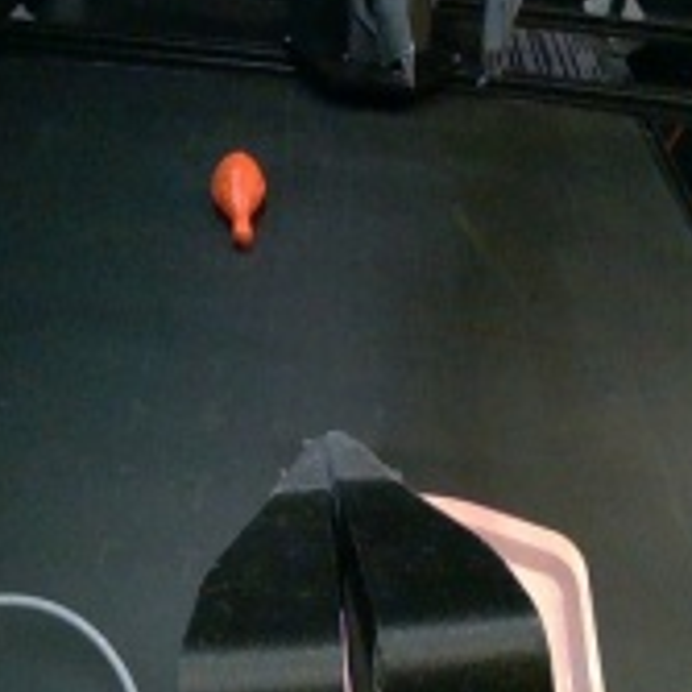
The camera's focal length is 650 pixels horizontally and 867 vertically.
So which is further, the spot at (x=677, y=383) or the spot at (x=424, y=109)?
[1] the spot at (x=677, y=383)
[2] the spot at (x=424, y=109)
[2] the spot at (x=424, y=109)
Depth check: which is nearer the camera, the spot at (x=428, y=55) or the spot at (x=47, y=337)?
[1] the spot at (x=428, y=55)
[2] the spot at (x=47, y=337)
[2] the spot at (x=47, y=337)
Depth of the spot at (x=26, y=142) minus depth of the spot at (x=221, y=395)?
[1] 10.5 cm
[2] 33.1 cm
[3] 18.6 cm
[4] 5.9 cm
[3] 18.6 cm
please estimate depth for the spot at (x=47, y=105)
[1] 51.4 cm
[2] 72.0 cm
[2] 72.0 cm
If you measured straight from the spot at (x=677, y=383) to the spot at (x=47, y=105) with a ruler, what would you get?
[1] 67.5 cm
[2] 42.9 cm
[1] 67.5 cm
